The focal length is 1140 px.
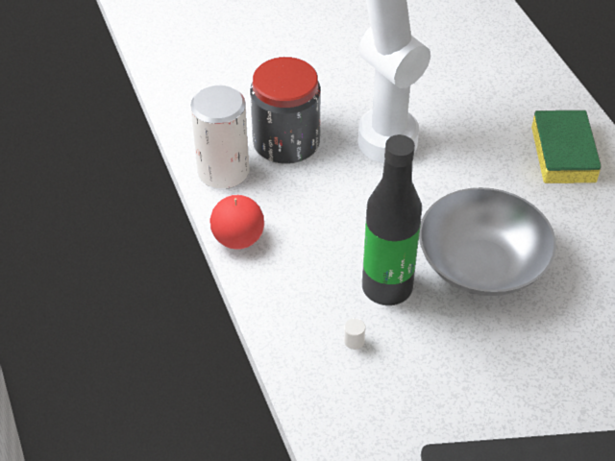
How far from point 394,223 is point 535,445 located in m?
0.272

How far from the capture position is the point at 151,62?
1586 mm

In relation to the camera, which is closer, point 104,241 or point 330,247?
point 330,247

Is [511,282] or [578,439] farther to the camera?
[511,282]

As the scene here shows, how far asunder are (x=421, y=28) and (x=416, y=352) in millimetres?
563

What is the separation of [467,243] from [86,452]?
3.805 feet

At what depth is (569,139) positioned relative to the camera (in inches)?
56.95

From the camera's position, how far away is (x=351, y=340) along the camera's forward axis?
1.260 m

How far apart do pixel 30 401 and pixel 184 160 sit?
1.048 metres

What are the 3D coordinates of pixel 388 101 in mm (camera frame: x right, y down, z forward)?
(99, -158, 1397)

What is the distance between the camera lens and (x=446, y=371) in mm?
1254

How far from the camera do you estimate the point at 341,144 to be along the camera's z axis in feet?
4.864

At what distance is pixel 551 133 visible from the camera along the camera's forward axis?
145.4 centimetres

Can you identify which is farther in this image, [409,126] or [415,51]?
[409,126]

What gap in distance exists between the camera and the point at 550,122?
146.7 centimetres

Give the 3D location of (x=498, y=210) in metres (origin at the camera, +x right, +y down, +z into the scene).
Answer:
(0.230, -0.024, 1.376)

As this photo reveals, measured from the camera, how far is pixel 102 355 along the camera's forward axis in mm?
2398

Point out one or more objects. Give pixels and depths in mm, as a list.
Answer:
- sponge [565,147]: 1438 mm
- bottle [392,228]: 1209 mm
